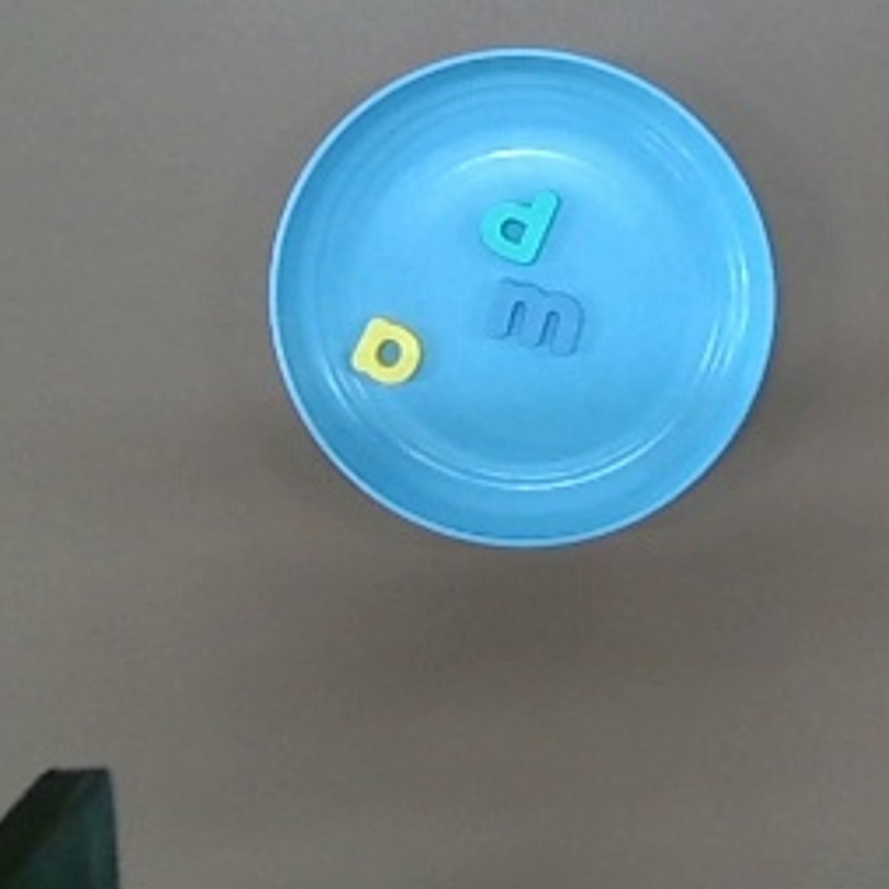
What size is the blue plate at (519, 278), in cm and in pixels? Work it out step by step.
Actual span ≈ 19.8 cm
Edge pixels: (271, 297), (775, 297)
Apparent span = 775 - 271 = 504 px
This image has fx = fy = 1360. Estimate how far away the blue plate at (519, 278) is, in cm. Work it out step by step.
Depth = focal length * actual span / apparent span = 1360 * 19.8 / 504 = 53.4 cm
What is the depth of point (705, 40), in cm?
54.3
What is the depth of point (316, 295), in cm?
54.0
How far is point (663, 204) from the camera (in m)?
0.544
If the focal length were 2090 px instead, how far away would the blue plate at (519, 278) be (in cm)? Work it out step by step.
Depth = focal length * actual span / apparent span = 2090 * 19.8 / 504 = 82.1 cm
